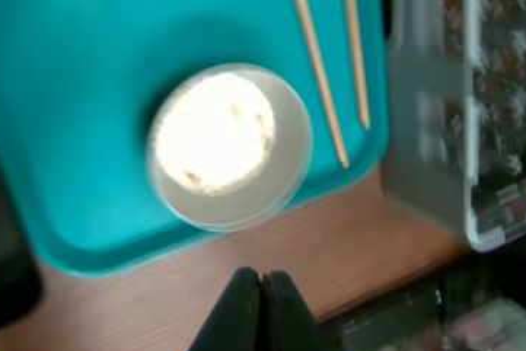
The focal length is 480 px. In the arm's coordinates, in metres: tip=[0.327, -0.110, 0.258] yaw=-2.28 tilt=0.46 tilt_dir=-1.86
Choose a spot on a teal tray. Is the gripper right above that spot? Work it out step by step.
Teal tray: pixel (77, 47)
Spot straight below the gripper: (102, 74)
Offset right in the image ≈ -0.015 m
Offset up in the image ≈ 0.020 m
Image right, in the arm's axes = (cos(yaw), sin(yaw)) = (cos(-2.28), sin(-2.28)) = (-0.651, -0.759)
Image up, in the arm's axes = (-sin(yaw), cos(yaw)) = (0.759, -0.651)
Move = offset right × image right + offset up × image up = -0.015 × (-0.651, -0.759) + 0.020 × (0.759, -0.651) = (0.025, -0.002) m
Goal = tip + move = (0.327, -0.110) + (0.025, -0.002) = (0.352, -0.112) m
Length of the move = √(0.025² + (-0.002)²) = 0.025 m
Lined up (within 0.02 m)? 0.025 ≥ 0.02, so no
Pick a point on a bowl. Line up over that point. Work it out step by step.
Bowl: pixel (229, 210)
Spot straight below the gripper: (102, 74)
Offset right in the image ≈ 0.080 m
Offset up in the image ≈ -0.104 m
Image right, in the arm's axes = (cos(yaw), sin(yaw)) = (cos(-2.28), sin(-2.28)) = (-0.651, -0.759)
Image up, in the arm's axes = (-sin(yaw), cos(yaw)) = (0.759, -0.651)
Move = offset right × image right + offset up × image up = 0.080 × (-0.651, -0.759) + (-0.104) × (0.759, -0.651) = (-0.131, 0.007) m
Goal = tip + move = (0.327, -0.110) + (-0.131, 0.007) = (0.196, -0.103) m
Length of the move = √((-0.131)² + 0.007²) = 0.131 m
Lined up before moving (within 0.02 m)? 0.131 ≥ 0.02, so no
